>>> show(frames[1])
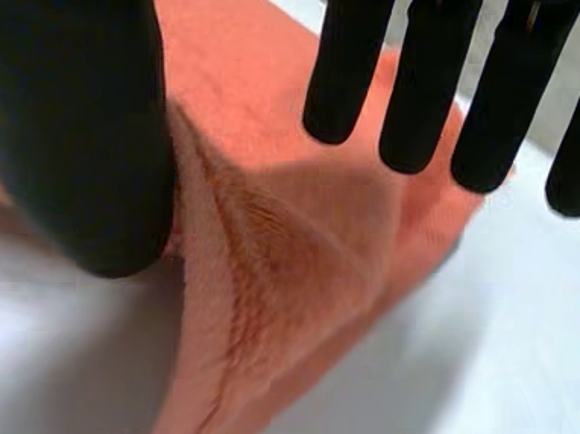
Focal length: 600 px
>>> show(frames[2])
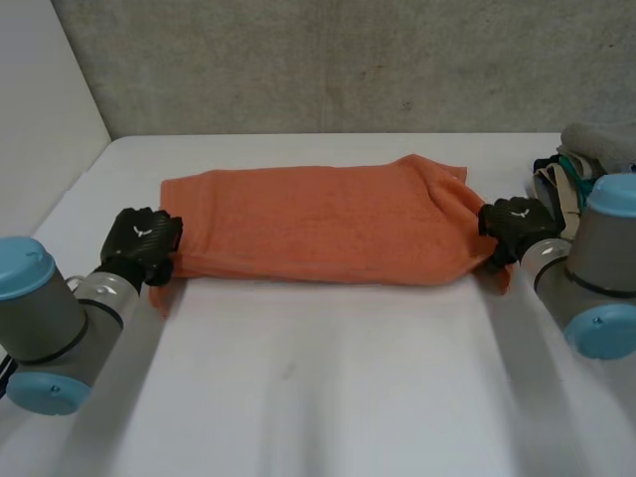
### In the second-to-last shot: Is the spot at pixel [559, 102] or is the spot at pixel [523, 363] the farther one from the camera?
The spot at pixel [559, 102].

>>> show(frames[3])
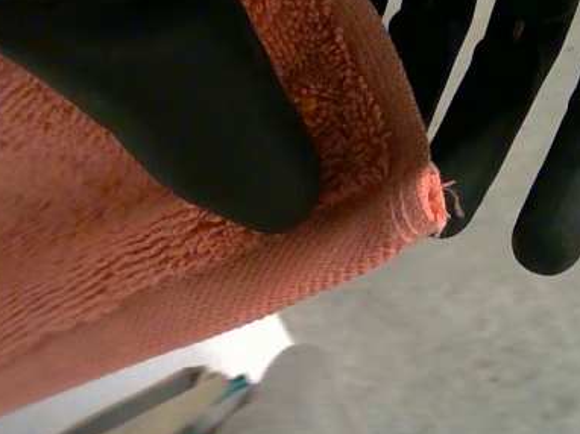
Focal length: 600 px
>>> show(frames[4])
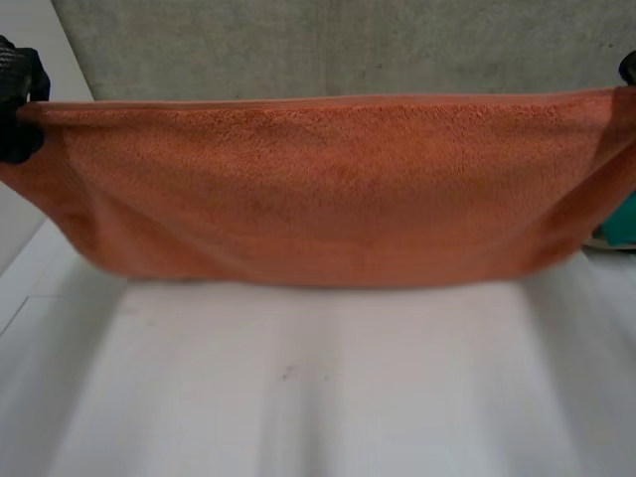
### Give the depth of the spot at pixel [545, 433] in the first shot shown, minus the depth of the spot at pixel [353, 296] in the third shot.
-54.1 cm.

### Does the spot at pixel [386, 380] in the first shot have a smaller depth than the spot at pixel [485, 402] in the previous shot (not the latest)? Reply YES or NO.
YES.

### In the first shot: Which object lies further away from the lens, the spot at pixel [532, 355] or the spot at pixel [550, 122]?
The spot at pixel [550, 122].

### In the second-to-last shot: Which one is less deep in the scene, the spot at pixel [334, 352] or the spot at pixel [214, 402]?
The spot at pixel [214, 402].

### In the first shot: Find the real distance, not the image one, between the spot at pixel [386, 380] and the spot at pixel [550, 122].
46.1 cm.

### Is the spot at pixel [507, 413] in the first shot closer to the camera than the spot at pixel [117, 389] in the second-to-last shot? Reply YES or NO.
YES.

